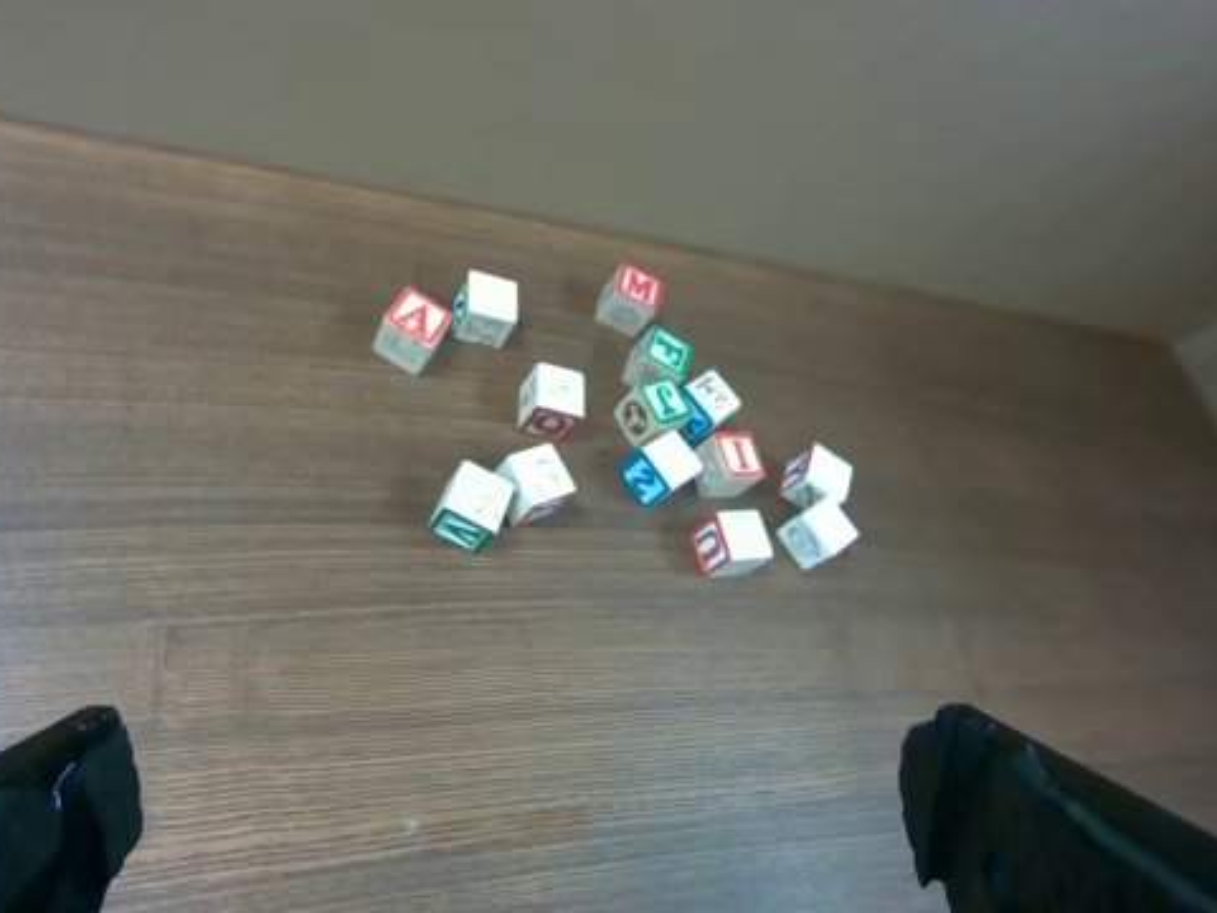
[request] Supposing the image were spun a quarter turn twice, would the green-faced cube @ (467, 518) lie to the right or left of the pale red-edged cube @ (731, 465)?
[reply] right
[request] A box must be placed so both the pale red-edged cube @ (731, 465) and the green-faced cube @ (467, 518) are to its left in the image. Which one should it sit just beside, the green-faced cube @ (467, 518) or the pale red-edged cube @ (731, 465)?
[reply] the pale red-edged cube
